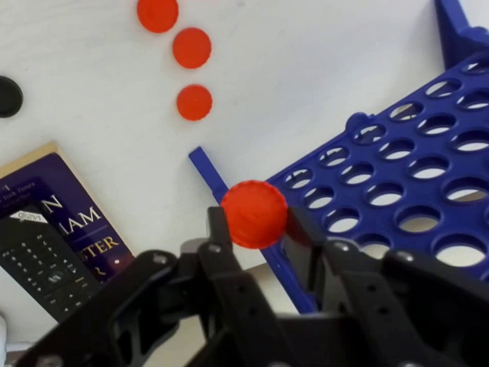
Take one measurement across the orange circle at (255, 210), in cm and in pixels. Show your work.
True size ~ 3.1 cm
Edge pixels: (246, 181), (267, 247)
Size in the image = sqrt((267 - 246)**2 + (247 - 181)**2) = 69 px
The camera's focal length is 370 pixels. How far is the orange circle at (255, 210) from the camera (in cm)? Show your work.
Depth = focal length * true size / size in the image = 370 * 3.1 / 69 = 16.6 cm
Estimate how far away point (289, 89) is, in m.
0.344
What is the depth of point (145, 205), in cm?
36.7
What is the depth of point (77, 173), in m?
0.316
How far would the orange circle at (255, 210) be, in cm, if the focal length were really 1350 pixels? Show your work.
Depth = focal length * true size / size in the image = 1350 * 3.1 / 69 = 60.7 cm
